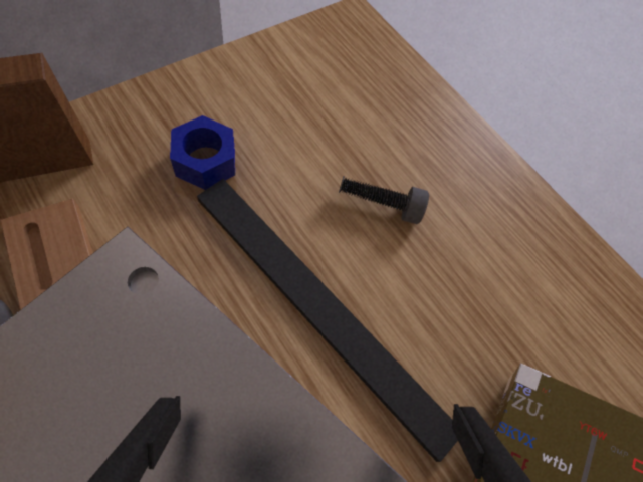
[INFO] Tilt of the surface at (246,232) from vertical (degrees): 90
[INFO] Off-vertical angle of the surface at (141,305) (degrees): 90
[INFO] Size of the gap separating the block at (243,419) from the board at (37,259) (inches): 0.8
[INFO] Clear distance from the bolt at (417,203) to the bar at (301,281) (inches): 1.9
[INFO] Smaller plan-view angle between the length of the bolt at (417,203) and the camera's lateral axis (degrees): 15
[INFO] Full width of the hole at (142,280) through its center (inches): 0.5
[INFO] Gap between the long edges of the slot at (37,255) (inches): 0.3
